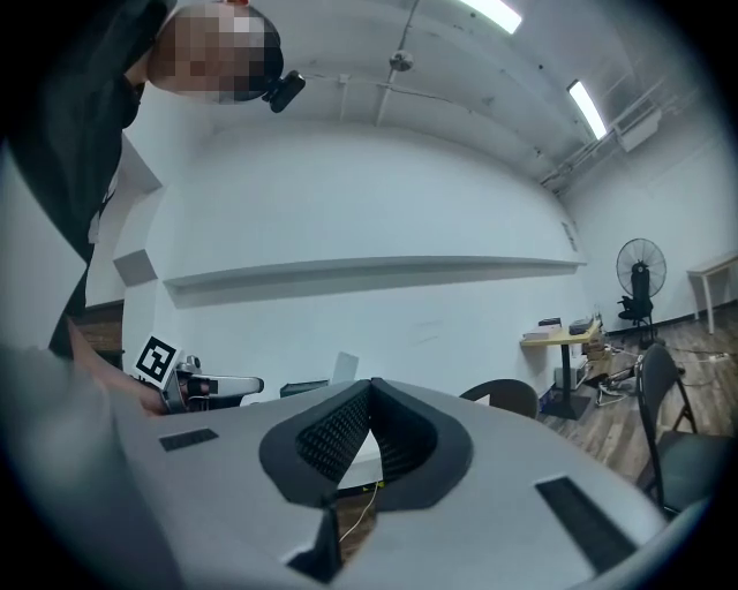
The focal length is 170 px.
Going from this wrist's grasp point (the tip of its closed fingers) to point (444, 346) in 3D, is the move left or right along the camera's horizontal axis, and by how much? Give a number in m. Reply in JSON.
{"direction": "right", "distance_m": 0.512}

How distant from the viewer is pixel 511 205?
5.032 ft

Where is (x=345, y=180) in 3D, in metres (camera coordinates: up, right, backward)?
(0.809, -0.177, -1.110)

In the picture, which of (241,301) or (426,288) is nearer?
(241,301)

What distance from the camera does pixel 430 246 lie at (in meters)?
1.101

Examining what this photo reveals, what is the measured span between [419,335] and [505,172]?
2.615 metres

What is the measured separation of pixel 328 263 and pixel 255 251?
0.419 metres

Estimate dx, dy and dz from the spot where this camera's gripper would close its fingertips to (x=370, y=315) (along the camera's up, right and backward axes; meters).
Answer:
(-0.079, 0.010, -0.964)

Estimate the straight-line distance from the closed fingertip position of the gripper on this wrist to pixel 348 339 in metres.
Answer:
0.933

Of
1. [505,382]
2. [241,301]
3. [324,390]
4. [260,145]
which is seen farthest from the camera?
[260,145]

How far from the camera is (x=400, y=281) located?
1.172m

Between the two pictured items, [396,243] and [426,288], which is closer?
[396,243]

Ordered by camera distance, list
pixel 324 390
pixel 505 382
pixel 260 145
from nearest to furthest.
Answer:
pixel 324 390
pixel 505 382
pixel 260 145

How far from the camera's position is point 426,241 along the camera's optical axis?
1103mm

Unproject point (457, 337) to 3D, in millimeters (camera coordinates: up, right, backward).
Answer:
(-307, 618, -1151)

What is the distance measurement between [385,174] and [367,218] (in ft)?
1.625

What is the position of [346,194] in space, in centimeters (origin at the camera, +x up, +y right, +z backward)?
(67.2, -16.0, -107.8)

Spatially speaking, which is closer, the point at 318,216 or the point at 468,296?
the point at 318,216

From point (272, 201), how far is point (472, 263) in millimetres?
1542

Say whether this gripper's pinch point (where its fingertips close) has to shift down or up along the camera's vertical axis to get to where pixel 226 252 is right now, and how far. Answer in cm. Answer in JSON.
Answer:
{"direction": "up", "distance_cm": 28.7}

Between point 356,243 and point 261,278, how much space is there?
634 millimetres

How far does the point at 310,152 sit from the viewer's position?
1.129 metres

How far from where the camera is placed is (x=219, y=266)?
79.3cm

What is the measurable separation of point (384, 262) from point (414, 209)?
1.551ft

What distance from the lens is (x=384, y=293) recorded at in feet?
3.696

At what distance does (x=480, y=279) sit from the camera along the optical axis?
1334 millimetres

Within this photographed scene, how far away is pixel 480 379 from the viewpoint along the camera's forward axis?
1.101m
